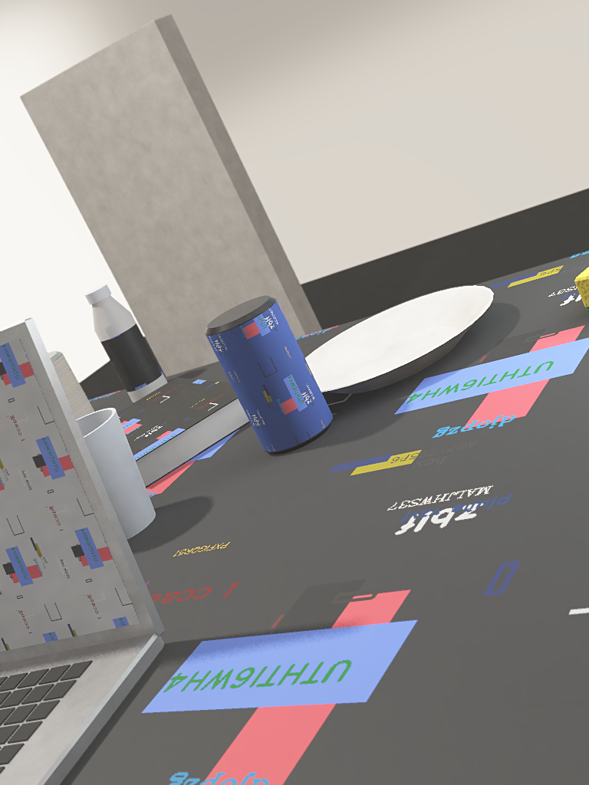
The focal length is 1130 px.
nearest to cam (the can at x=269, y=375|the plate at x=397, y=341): the can
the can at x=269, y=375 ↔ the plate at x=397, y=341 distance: 0.21 m
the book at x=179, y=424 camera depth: 1.08 m
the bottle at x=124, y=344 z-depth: 1.37 m
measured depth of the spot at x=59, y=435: 0.69 m
